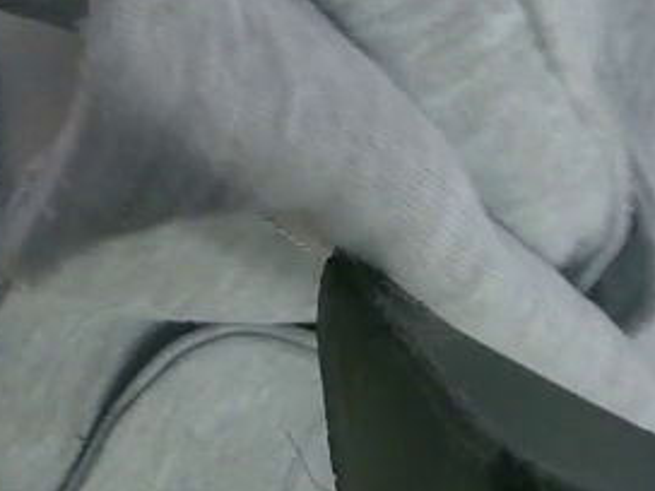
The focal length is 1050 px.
[INFO] range to the spot at (x=482, y=446): 3.2in
[INFO] est. distance the spot at (x=145, y=54) to the spot at (x=482, y=446): 3.1in
[INFO] distance the spot at (x=290, y=1) to the spot at (x=25, y=472): 6.3in
[INFO] closest between the spot at (x=384, y=477) and the spot at (x=145, y=54): the spot at (x=384, y=477)
[INFO] straight-line distance the spot at (x=254, y=63) to the spot at (x=562, y=456): 3.2in
[INFO] range delta the spot at (x=25, y=472) minus the spot at (x=562, y=456): 7.3in
[INFO] distance camera to the spot at (x=254, y=63): 5.8in
